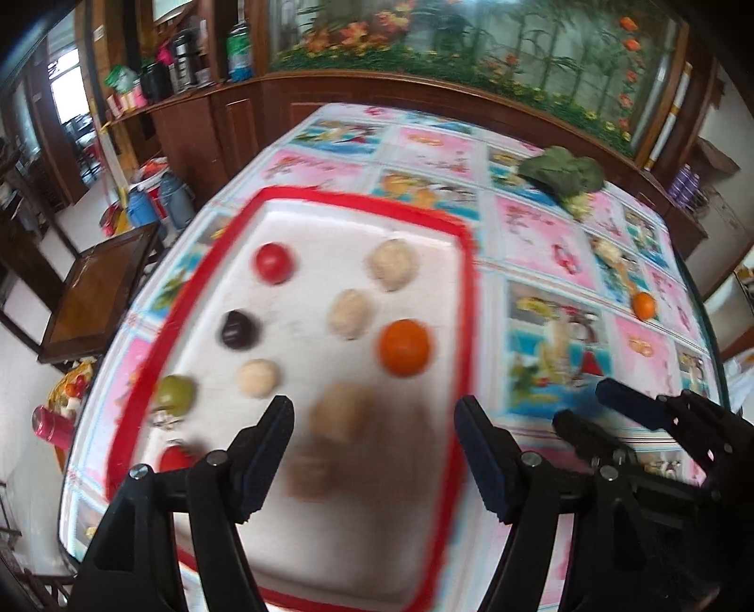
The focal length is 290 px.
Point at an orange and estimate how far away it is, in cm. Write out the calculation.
Pixel: (404, 347)
Edge pixels: (400, 319), (408, 376)
Size in pixels = sqrt((408 - 400)^2 + (376 - 319)^2) = 58 px
Real size: about 3.4 cm
Distance = focal length * real size / size in pixels = 290 * 3.4 / 58 = 17.0 cm
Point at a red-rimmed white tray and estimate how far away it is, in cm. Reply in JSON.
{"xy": [367, 547], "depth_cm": 12.6}
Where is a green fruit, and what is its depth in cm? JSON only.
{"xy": [176, 391], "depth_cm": 14.8}
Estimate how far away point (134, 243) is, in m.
0.584
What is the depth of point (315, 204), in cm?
24.8
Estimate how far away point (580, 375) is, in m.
0.193
